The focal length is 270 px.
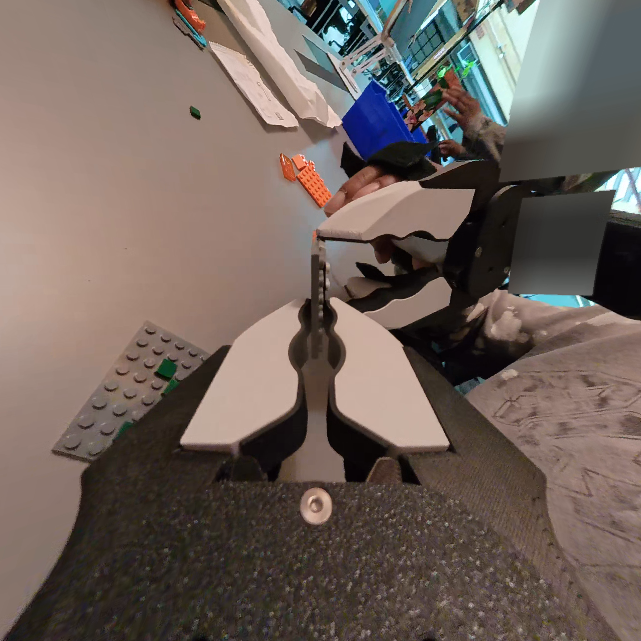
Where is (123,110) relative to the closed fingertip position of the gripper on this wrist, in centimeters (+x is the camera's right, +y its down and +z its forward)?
(-13.5, -13.6, 4.2)

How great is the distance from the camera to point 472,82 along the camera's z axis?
4.600 meters

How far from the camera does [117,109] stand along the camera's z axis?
0.597 ft

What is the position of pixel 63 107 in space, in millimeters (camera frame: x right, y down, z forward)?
(-148, -123, 155)

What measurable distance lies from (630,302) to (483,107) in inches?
250.58

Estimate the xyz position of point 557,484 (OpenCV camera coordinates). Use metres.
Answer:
(0.178, 0.124, 0.202)

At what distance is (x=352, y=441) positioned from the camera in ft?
0.228

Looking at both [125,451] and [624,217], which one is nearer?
[125,451]

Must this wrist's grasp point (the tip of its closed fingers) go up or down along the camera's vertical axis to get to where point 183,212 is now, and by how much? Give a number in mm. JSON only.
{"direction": "up", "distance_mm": 67}

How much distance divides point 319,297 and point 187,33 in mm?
358

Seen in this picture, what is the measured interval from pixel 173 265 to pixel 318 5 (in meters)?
4.167

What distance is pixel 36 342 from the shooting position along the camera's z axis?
0.362ft

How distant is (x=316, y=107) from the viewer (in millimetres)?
405

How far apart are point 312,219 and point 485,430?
305mm

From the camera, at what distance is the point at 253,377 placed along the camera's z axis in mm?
81

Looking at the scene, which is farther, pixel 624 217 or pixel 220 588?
pixel 624 217

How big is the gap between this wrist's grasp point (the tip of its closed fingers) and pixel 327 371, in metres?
0.108

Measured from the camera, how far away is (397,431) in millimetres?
67

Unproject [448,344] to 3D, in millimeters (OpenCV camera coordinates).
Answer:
(206, 38, 432)

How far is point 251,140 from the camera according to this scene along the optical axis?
292 millimetres

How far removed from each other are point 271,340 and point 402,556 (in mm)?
69

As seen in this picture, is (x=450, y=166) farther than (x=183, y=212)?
No

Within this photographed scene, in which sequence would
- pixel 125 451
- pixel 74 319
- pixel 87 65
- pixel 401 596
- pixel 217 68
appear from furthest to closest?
pixel 217 68, pixel 87 65, pixel 74 319, pixel 125 451, pixel 401 596

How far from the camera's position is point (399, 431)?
0.067 metres

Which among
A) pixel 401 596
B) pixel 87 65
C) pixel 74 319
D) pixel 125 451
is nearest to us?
pixel 401 596

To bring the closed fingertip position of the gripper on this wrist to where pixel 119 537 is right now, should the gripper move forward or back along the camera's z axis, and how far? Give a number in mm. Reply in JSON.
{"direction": "back", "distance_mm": 96}

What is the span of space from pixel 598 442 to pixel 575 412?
0.105ft
